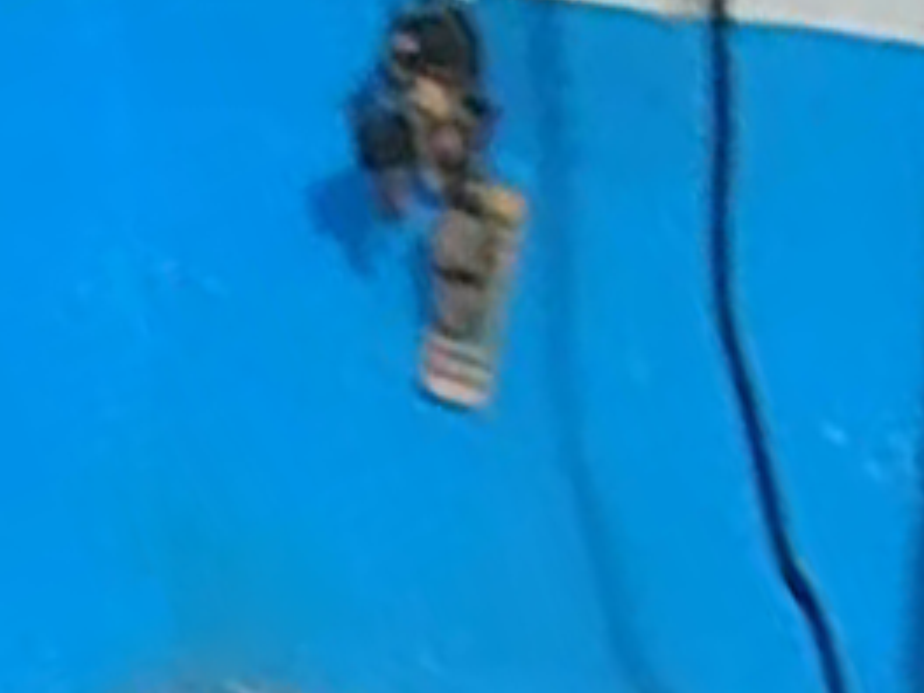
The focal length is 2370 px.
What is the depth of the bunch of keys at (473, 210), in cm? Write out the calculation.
Endpoints: (392, 15), (493, 389)
True size ≈ 15.3 cm
Size in pixels = √((493 - 392)² + (389 - 15)²) = 387 px
Depth = focal length · true size / size in pixels = 2370 · 15.3 / 387 = 93.7 cm
